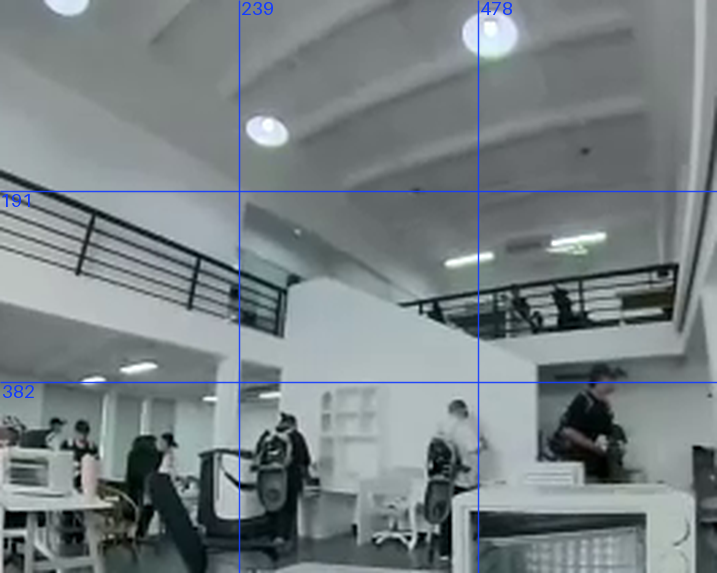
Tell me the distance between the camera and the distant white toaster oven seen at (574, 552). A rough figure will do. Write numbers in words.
Two feet
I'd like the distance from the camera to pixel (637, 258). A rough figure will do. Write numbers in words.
Eighteen feet
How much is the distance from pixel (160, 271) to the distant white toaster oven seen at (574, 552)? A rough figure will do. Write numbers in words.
Eighteen feet
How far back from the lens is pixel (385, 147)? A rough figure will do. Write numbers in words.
Twenty feet
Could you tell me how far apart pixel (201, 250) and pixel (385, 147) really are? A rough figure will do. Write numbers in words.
Ten feet
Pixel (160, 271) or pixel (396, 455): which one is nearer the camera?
Pixel (396, 455)
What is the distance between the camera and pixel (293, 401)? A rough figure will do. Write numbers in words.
Eighteen feet
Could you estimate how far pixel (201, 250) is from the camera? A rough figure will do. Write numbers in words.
Nineteen feet
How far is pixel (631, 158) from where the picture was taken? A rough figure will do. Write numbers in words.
Sixteen feet
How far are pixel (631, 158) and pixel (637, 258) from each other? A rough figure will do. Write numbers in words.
Five feet
